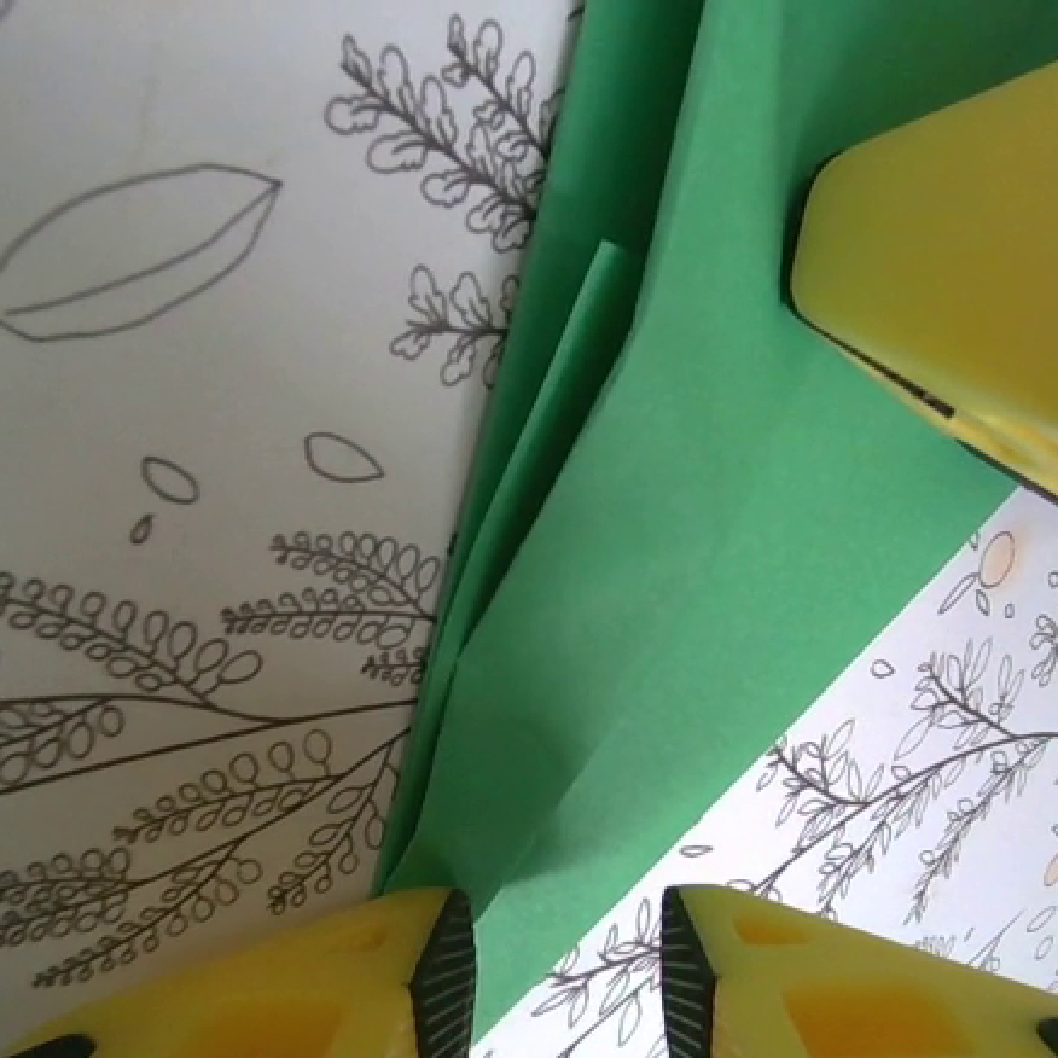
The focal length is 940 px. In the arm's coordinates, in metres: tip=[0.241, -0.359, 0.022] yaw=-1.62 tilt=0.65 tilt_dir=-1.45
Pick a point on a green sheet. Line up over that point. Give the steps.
Green sheet: pixel (747, 508)
Spot straight below the gripper: (524, 892)
Offset right in the picture ≈ 0.029 m
Offset up in the picture ≈ 0.036 m
Picture right, in the arm's axes = (cos(yaw), sin(yaw)) = (cos(-1.62), sin(-1.62)) = (-0.049, -0.999)
Picture up, in the arm's axes = (-sin(yaw), cos(yaw)) = (0.999, -0.049)
Move = offset right × picture right + offset up × picture up = 0.029 × (-0.049, -0.999) + 0.036 × (0.999, -0.049) = (0.035, -0.031) m
Goal = tip + move = (0.241, -0.359) + (0.035, -0.031) = (0.276, -0.390) m
Distance to move = √(0.035² + (-0.031)²) = 0.047 m
Lined up before moving (within 0.02 m)? 0.047 ≥ 0.02, so no
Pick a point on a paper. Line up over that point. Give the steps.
Paper: pixel (1049, 786)
Spot straight below the gripper: (524, 892)
Offset right in the picture ≈ 0.121 m
Offset up in the picture ≈ -0.034 m, after correcting for the viewing angle (in raw pixels, the point is above the landing spot)
Picture right, in the arm's axes = (cos(yaw), sin(yaw)) = (cos(-1.62), sin(-1.62)) = (-0.049, -0.999)
Picture up, in the arm's axes = (-sin(yaw), cos(yaw)) = (0.999, -0.049)
Move = offset right × picture right + offset up × picture up = 0.121 × (-0.049, -0.999) + (-0.034) × (0.999, -0.049) = (-0.040, -0.119) m
Goal = tip + move = (0.241, -0.359) + (-0.040, -0.119) = (0.201, -0.478) m
Distance to move = √((-0.040)² + (-0.119)²) = 0.126 m
Lined up before moving (within 0.02 m)? 0.126 ≥ 0.02, so no
